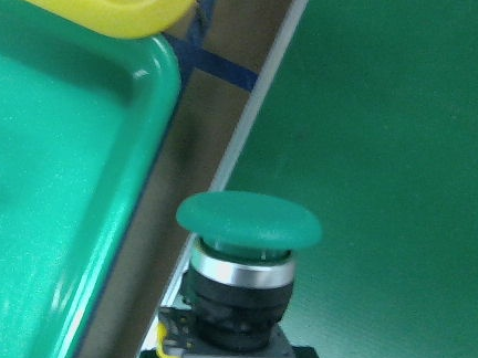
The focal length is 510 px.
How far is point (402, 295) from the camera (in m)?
0.215
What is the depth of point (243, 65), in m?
0.265
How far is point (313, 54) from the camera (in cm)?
19.9
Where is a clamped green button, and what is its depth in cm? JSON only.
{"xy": [250, 227], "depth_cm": 13.5}
